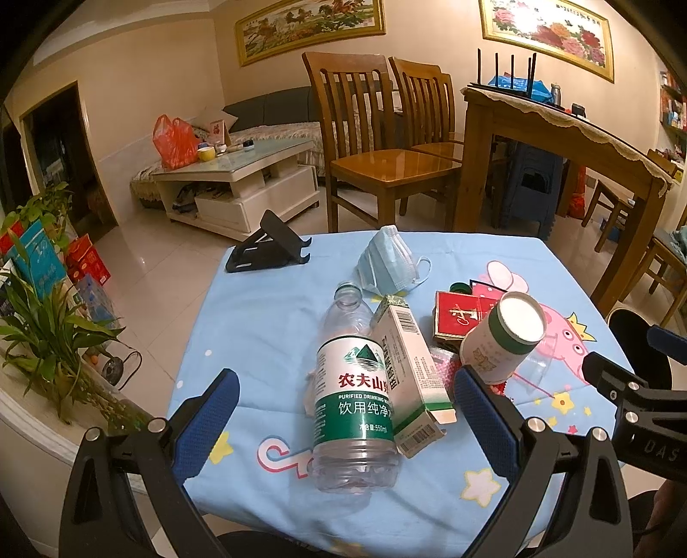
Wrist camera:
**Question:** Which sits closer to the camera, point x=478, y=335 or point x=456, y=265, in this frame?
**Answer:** point x=478, y=335

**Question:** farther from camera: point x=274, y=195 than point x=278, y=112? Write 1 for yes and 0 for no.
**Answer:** 0

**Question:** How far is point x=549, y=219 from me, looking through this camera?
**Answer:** about 113.9 cm

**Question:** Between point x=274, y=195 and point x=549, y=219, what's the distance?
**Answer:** about 156.9 cm

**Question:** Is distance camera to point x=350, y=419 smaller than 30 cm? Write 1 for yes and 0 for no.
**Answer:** 1

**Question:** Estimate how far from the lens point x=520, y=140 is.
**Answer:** about 57.7 cm

